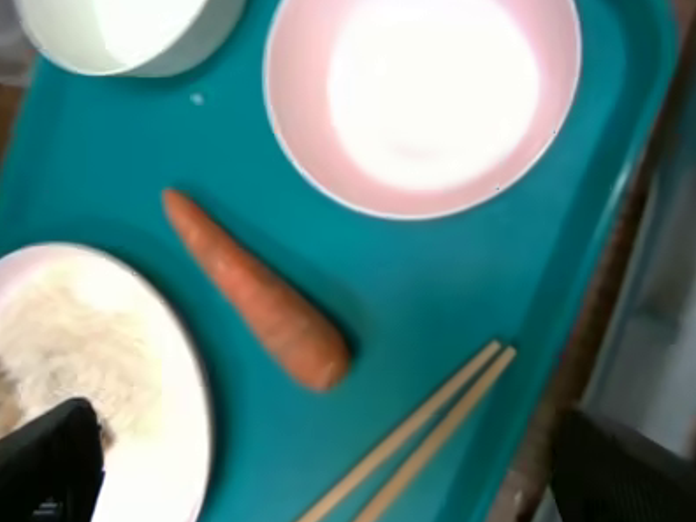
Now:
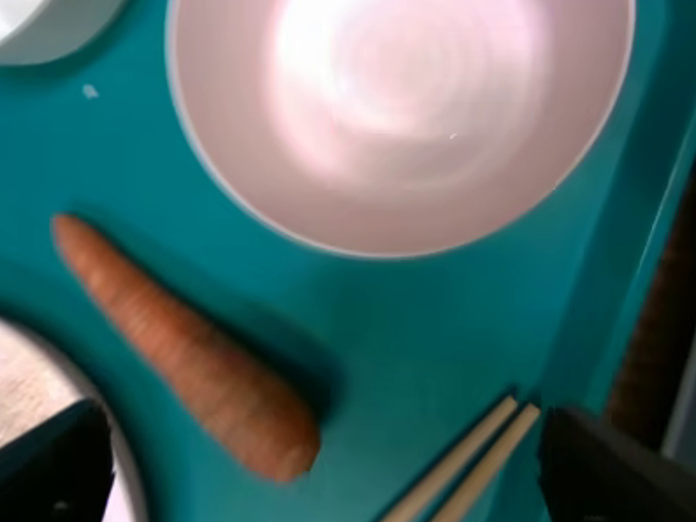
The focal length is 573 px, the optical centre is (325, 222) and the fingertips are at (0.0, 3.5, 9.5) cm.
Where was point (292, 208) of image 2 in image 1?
[338, 180]
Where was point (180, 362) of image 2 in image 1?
[249, 297]
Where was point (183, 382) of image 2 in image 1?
[251, 311]
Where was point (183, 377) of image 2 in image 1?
[251, 307]
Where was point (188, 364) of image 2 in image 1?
[255, 298]
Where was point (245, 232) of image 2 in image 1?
[301, 206]
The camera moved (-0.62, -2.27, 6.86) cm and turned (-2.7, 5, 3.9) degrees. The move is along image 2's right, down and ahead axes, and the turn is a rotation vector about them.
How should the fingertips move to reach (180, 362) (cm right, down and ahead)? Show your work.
In image 1: (249, 297)
Lens distortion: small
Without the rotation = (249, 297) rotated by (2.7, -5, -3.9) degrees = (202, 277)
Shift in y = 277 - 362 = -85 px
Pixels from centre = 277 - 222 = 55 px
Depth = (focal length * move down - pixels from centre * move ahead) / shift = (573 * (-2.27) - 55 * 6.86) / (-85) = (-1300.71 - 377.3) / (-85) = -1678.01 / (-85) = 19.7 cm
Right of the camera = (x - centre x) * depth / focal length = (180 - 325) * 19.7 / 573 = -5.0 cm
Down from the camera = (y - centre y) * depth / focal length = (362 - 222) * 19.7 / 573 = 4.8 cm
From the fingertips = (right, down, depth) - fingertips = (-5.0, 4.8, 19.7) - (0.0, 3.5, 9.5) = (-5.0, 1.3, 10.2) cm
Between the fingers? no
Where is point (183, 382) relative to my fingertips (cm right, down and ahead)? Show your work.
In image 1: (251, 311)
Lens distortion: small
Without the rotation = (251, 311) rotated by (2.7, -5, -3.9) degrees = (206, 291)
Shift in y = 291 - 382 = -91 px
Pixels from centre = 291 - 222 = 69 px
Depth = (focal length * move down - pixels from centre * move ahead) / shift = (573 * (-2.27) - 69 * 6.86) / (-91) = (-1300.71 - 473.34) / (-91) = -1774.05 / (-91) = 19.5 cm
Right of the camera = (x - centre x) * depth / focal length = (183 - 325) * 19.5 / 573 = -4.8 cm
Down from the camera = (y - centre y) * depth / focal length = (382 - 222) * 19.5 / 573 = 5.4 cm
From the fingertips = (right, down, depth) - fingertips = (-4.8, 5.4, 19.5) - (0.0, 3.5, 9.5) = (-4.8, 1.9, 10.0) cm
Between the fingers? no
